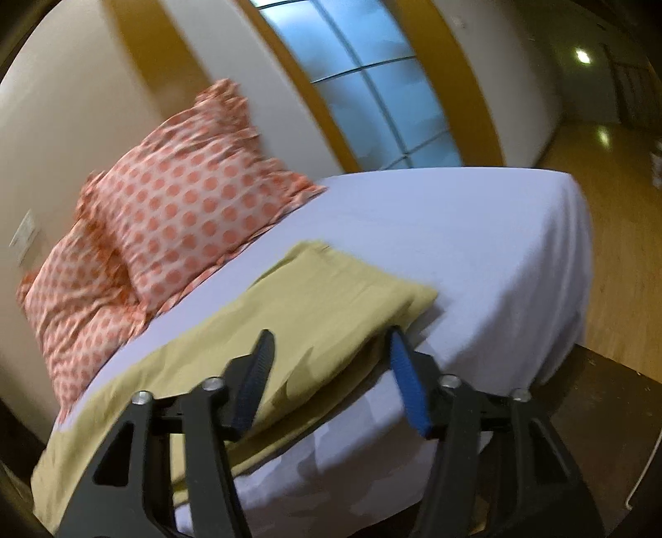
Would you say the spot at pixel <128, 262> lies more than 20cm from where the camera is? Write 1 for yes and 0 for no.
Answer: 1
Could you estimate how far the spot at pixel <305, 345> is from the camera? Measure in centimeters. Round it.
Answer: 14
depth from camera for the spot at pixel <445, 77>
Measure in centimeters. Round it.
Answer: 105
